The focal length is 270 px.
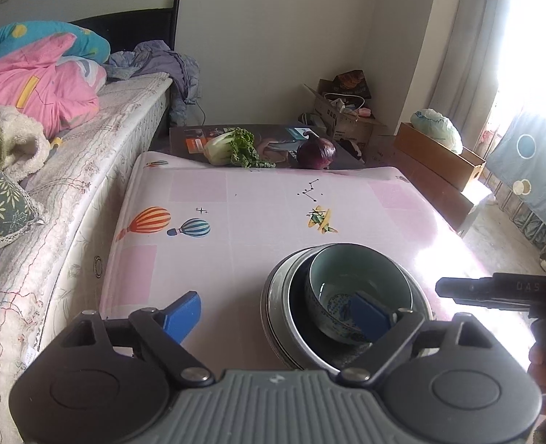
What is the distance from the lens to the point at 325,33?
154.0 cm

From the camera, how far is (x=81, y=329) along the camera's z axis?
0.074 meters

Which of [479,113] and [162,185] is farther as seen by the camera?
[479,113]

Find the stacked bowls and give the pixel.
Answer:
(346, 296)

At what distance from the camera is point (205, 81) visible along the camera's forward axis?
1.634 meters

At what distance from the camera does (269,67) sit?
65.36 inches

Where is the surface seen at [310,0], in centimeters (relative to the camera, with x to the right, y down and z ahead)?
(24.6, -149.4, 136.4)

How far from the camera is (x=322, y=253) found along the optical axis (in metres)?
0.287

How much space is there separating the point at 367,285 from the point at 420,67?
1.566 m

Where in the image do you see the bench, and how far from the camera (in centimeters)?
[237, 201], 46.0 centimeters

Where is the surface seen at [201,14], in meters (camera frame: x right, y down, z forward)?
(-0.460, -1.331, 1.318)

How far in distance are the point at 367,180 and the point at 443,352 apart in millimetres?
584

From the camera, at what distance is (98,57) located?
0.810 meters

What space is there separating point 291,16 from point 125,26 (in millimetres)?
1084

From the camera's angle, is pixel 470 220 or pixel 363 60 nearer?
pixel 470 220

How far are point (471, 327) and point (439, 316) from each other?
319 mm

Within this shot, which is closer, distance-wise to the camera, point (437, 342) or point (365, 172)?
point (437, 342)

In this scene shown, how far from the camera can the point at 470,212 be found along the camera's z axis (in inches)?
34.85

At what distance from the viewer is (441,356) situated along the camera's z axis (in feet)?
0.192
